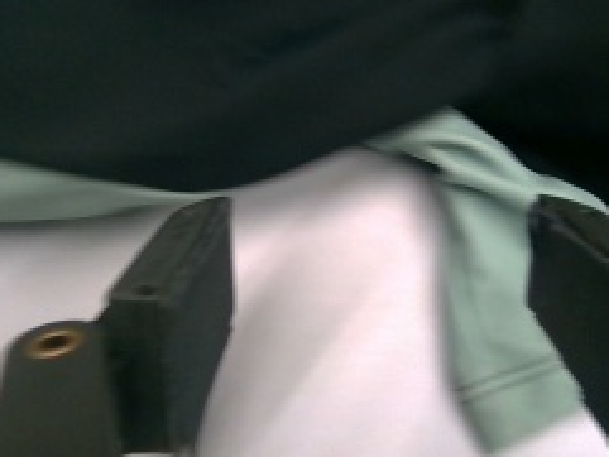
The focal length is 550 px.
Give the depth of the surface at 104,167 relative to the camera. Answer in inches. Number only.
4.7
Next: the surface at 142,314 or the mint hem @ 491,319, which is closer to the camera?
surface at 142,314
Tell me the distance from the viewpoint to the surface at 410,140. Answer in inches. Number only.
6.4
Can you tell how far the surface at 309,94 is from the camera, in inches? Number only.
6.1
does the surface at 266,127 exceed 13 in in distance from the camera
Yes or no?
No.
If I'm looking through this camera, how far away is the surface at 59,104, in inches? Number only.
4.8
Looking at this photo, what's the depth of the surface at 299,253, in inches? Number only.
5.7
